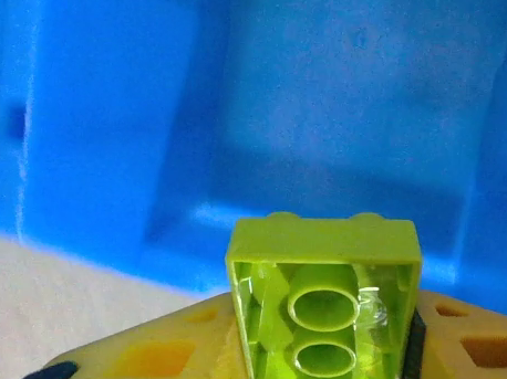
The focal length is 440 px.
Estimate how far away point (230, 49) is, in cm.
21.2
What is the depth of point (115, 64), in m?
0.14
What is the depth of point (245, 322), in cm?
7.6
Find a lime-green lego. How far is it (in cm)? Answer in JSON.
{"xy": [326, 288], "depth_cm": 7.2}
